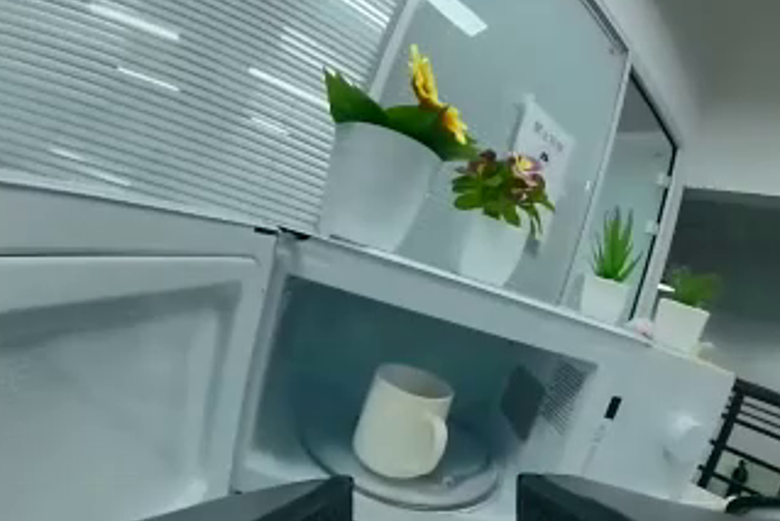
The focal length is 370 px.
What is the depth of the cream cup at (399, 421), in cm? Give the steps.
Real size ≈ 8.5 cm
Edges: (360, 410), (446, 436)
Apparent size = √((446 - 360)² + (436 - 410)²) = 90 px
Distance = focal length · real size / apparent size = 370 · 8.5 / 90 = 34.9 cm
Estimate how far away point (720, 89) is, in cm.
202.0
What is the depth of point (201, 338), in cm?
20.4
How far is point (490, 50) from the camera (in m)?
1.071
